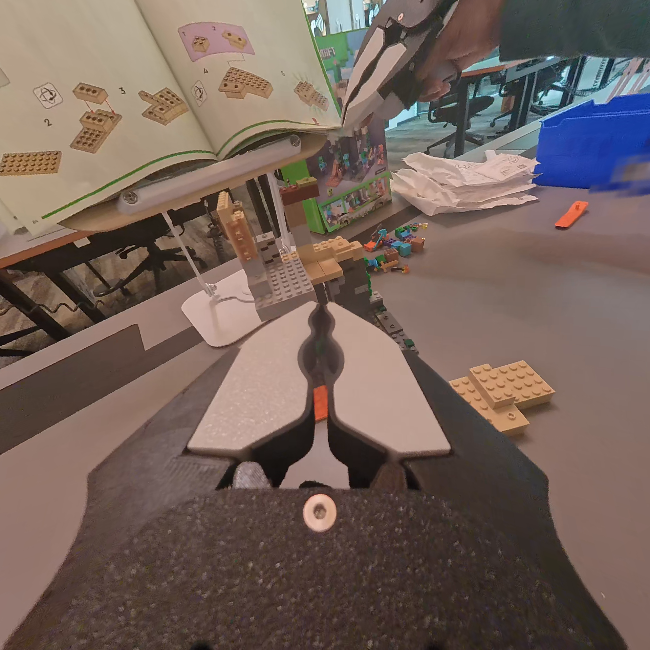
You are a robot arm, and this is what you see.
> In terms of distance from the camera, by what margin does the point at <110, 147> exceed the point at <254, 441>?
About 18.1 centimeters.
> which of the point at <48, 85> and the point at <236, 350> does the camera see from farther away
The point at <48, 85>.
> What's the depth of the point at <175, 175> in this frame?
About 28.2 centimeters.
